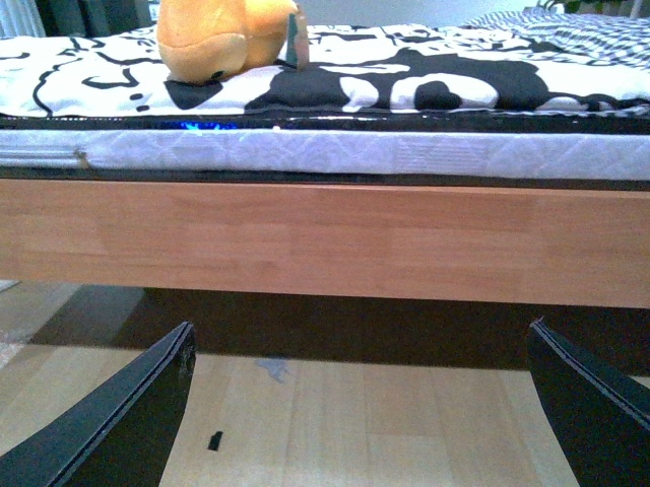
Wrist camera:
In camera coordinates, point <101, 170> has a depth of 50.6 centimeters.
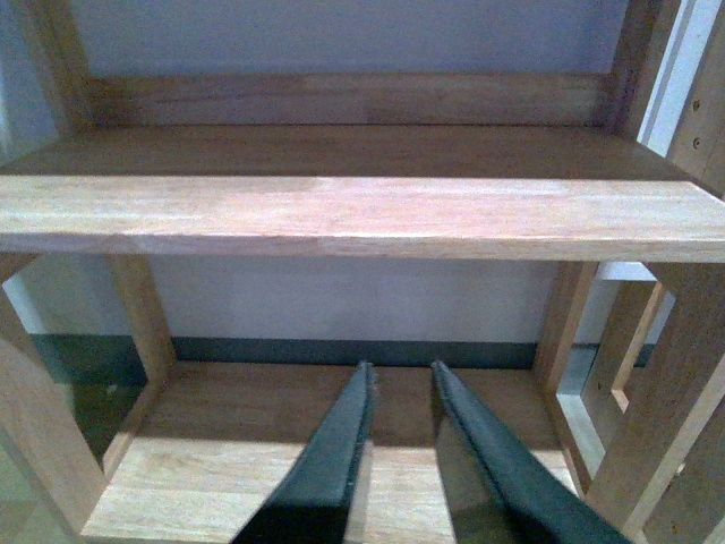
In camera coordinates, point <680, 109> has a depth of 53.7 centimeters.
